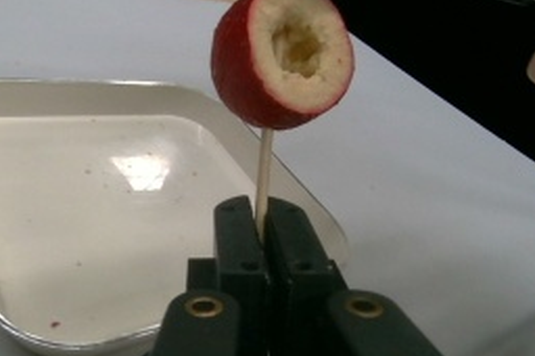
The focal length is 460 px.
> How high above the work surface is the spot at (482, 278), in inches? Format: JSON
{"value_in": 0.0}
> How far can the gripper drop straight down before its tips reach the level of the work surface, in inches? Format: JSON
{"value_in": 2.4}
